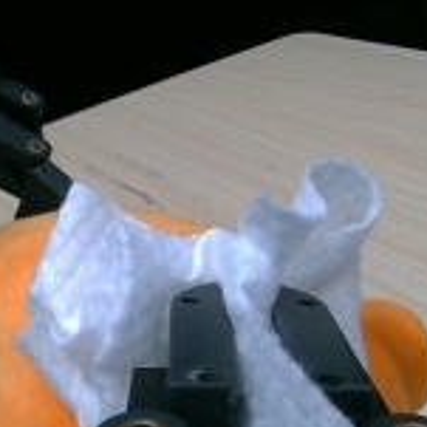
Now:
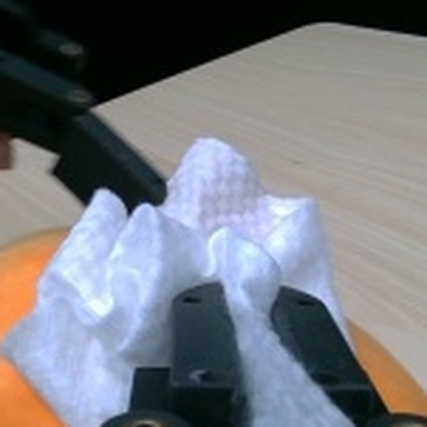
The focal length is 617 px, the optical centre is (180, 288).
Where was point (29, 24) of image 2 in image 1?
moved
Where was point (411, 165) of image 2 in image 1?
[382, 172]
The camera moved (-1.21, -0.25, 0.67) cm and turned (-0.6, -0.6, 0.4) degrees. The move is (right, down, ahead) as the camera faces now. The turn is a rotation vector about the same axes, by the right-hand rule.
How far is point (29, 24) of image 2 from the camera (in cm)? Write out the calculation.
Same point in image 1: it moved, so can't triangulate
Depth by eye ≈ 18.6 cm
